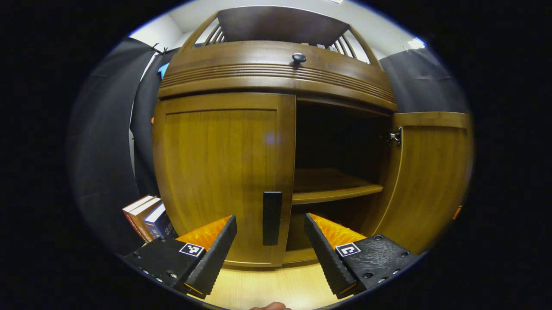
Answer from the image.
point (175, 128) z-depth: 0.192 m
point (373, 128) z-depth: 0.325 m
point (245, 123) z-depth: 0.213 m
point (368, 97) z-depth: 0.222 m
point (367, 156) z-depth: 0.358 m
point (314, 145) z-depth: 0.552 m
